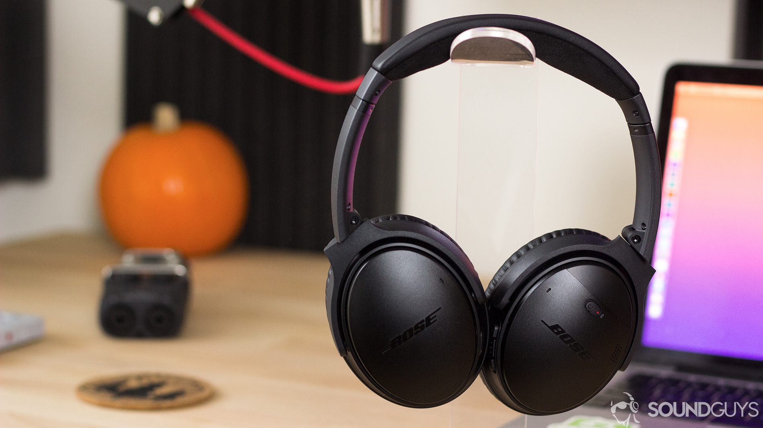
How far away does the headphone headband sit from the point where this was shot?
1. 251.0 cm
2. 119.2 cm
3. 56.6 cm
3. 56.6 cm
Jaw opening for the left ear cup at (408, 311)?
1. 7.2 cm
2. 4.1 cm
1. 7.2 cm
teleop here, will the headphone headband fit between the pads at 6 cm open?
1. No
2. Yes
1. No
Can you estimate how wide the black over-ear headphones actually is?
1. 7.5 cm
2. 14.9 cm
2. 14.9 cm
